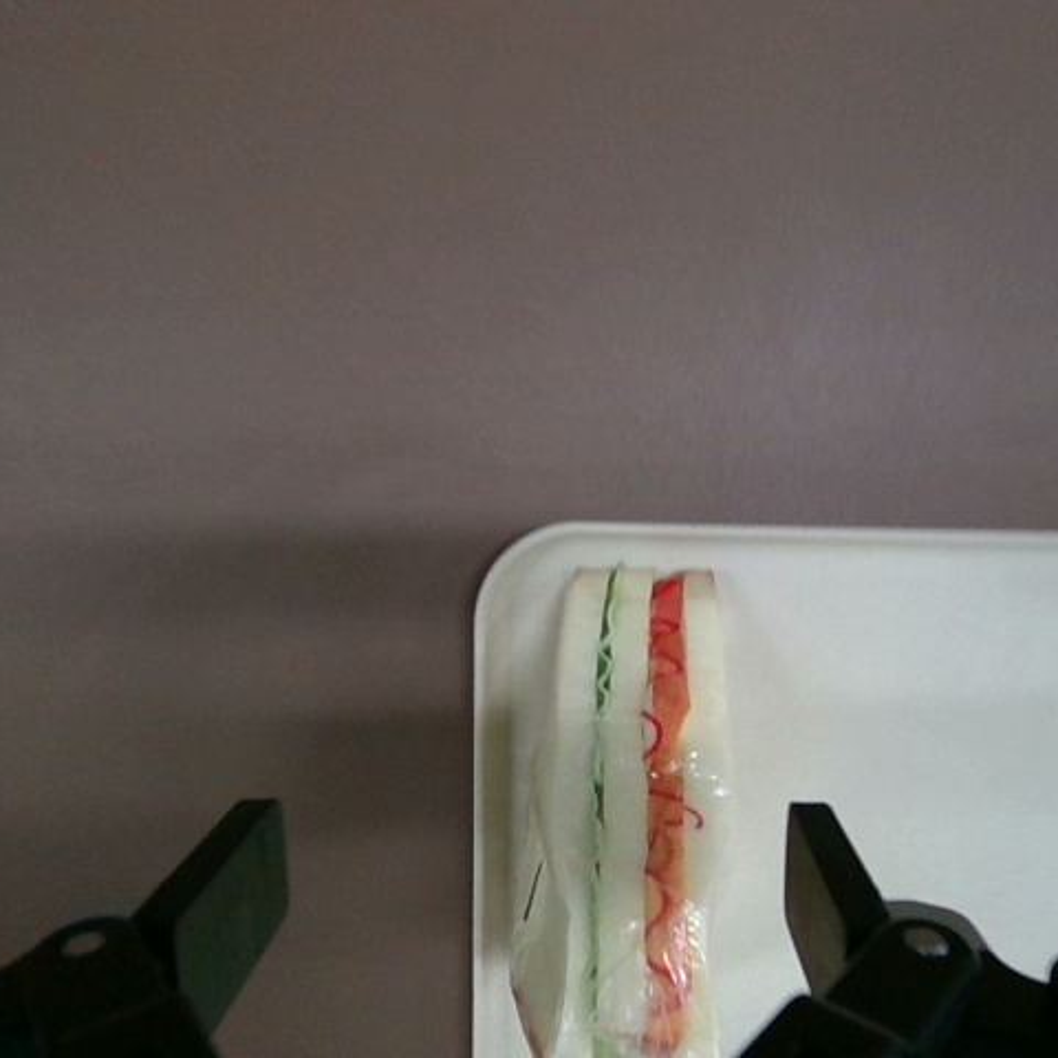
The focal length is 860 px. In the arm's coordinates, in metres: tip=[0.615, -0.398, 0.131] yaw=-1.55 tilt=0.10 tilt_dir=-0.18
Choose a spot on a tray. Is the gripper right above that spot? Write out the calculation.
Tray: at (1041, 664)
Going straight down, the gripper lands at: (557, 695)
Offset right in the picture ≈ 0.168 m
Offset up in the picture ≈ -0.003 m
Picture right, in the arm's axes = (cos(yaw), sin(yaw)) = (cos(-1.55), sin(-1.55)) = (0.021, -1.000)
Picture up, in the arm's axes = (-sin(yaw), cos(yaw)) = (1.000, 0.021)
Move = offset right × picture right + offset up × picture up = 0.168 × (0.021, -1.000) + (-0.003) × (1.000, 0.021) = (0.001, -0.168) m
New position = tip + move = (0.615, -0.398) + (0.001, -0.168) = (0.616, -0.566) m
Distance to move = √(0.001² + (-0.168)²) = 0.168 m
Lined up (within 0.02 m)? 0.168 ≥ 0.02, so no
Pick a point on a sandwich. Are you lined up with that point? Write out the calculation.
Sandwich: at (631, 794)
Going straight down, the gripper lands at: (557, 695)
Offset right in the picture ≈ 0.021 m
Offset up in the picture ≈ -0.021 m
Picture right, in the arm's axes = (cos(yaw), sin(yaw)) = (cos(-1.55), sin(-1.55)) = (0.021, -1.000)
Picture up, in the arm's axes = (-sin(yaw), cos(yaw)) = (1.000, 0.021)
Move = offset right × picture right + offset up × picture up = 0.021 × (0.021, -1.000) + (-0.021) × (1.000, 0.021) = (-0.021, -0.021) m
New position = tip + move = (0.615, -0.398) + (-0.021, -0.021) = (0.594, -0.419) m
Distance to move = √((-0.021)² + (-0.021)²) = 0.030 m
Lined up (within 0.02 m)? 0.030 ≥ 0.02, so no
